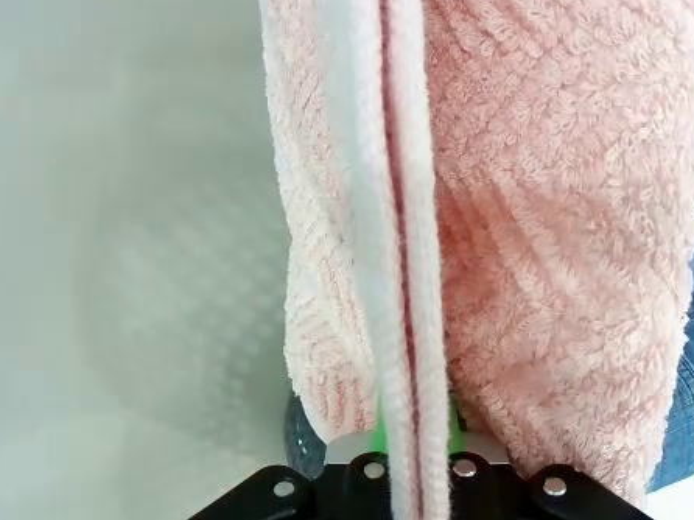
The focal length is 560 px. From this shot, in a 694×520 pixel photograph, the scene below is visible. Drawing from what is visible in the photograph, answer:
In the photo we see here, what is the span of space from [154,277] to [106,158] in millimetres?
112

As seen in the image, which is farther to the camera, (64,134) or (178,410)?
(178,410)

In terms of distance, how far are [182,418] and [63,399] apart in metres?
0.118

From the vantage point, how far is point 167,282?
18.86 inches

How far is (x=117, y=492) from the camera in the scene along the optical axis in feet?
1.667

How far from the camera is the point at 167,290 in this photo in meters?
0.480

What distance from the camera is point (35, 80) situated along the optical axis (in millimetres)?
401

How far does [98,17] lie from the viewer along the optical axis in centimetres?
40.6

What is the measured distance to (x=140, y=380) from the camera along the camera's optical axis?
1.611 feet

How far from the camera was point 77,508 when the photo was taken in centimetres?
49.7

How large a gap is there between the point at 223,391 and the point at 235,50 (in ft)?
1.020

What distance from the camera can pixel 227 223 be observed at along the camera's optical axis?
1.588ft

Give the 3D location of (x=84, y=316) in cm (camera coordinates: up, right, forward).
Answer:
(-5.0, -23.4, 46.2)

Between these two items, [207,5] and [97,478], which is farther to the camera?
[97,478]

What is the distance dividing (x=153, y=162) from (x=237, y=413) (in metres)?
0.250

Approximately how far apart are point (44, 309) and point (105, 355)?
0.230ft

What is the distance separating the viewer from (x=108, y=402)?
0.485 metres

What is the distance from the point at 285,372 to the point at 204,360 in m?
0.080

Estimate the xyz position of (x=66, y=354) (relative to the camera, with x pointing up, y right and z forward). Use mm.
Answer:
(-85, -256, 463)

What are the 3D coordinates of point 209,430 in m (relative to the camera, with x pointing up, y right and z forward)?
(-0.166, -0.137, 0.524)

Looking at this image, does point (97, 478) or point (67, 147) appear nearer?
point (67, 147)
